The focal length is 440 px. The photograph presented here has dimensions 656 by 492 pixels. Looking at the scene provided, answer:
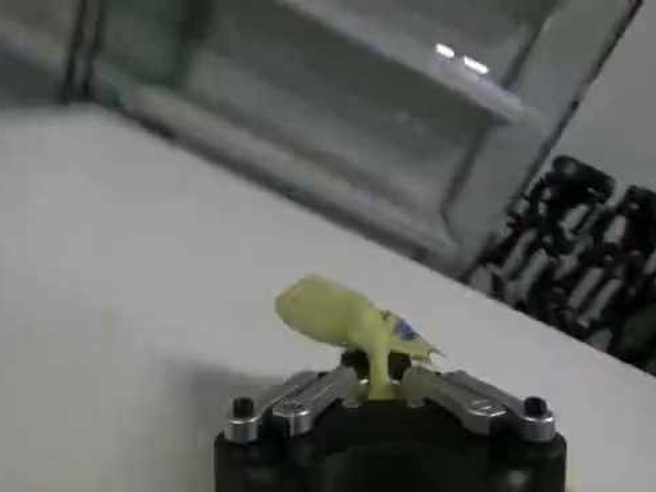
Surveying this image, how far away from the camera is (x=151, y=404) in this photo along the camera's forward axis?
0.795ft

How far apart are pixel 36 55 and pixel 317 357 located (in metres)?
1.05

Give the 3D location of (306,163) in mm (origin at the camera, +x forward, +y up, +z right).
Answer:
(1206, 223, -56)

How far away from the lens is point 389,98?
1369 millimetres

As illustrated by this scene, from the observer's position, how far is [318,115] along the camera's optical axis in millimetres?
1402

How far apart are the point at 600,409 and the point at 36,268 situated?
0.57m

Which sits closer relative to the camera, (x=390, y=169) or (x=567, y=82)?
(x=567, y=82)

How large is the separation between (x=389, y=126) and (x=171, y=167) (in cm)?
96.4

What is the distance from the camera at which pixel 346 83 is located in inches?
53.70

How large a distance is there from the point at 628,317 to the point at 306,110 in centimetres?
126.9

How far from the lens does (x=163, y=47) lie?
120.8 centimetres

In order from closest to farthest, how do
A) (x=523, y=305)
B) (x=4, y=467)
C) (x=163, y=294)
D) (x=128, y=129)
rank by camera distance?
(x=4, y=467) → (x=163, y=294) → (x=128, y=129) → (x=523, y=305)

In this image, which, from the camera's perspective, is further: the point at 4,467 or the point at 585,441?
the point at 585,441

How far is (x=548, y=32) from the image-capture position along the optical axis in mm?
1189

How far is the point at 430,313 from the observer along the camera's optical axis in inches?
20.30

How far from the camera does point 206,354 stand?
0.964 ft

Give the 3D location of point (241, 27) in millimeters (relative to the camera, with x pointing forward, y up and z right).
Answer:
(1332, 652, -257)
